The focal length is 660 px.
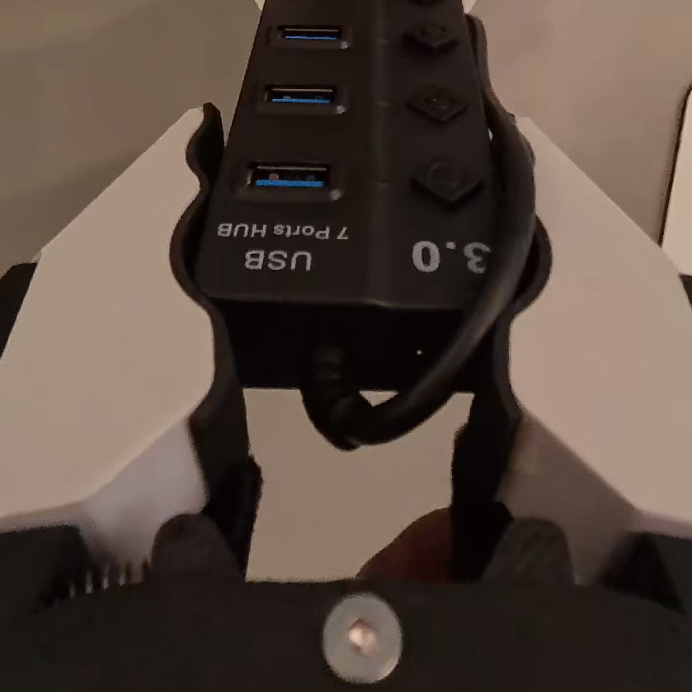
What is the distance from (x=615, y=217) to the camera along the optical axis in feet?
0.324

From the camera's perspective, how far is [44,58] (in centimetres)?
29.9

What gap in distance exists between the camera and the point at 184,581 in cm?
6.3

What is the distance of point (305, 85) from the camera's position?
0.369 ft

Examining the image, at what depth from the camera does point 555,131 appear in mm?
336

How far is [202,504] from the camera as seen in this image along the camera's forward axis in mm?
81
